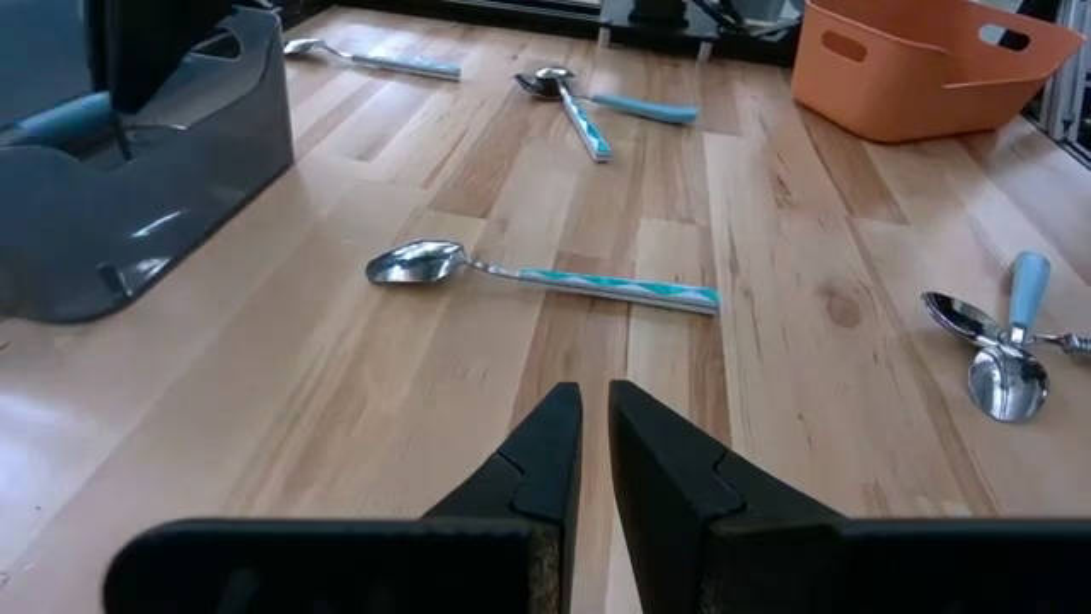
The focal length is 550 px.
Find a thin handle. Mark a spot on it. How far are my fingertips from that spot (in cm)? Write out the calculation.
Where the fingertips would meet: pixel (600, 408), depth ≈ 11.0 cm
Thin handle: pixel (694, 299), depth ≈ 27.1 cm
Ahead = object depth - fingertip depth = 27.1 - 11.0 = 16.1 cm
Right of the fingertips ≈ 6.1 cm
Down from the fingertips ≈ -2.5 cm
Total distance = sqrt(ahead^2 + right^2 + down^2) = sqrt(16.1^2 + 6.1^2 + (-2.5)^2) = 17.4 cm
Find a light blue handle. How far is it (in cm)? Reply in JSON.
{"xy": [669, 113], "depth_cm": 44.3}
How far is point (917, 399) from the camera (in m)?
0.24
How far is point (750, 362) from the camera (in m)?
0.25
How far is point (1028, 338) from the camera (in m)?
0.28
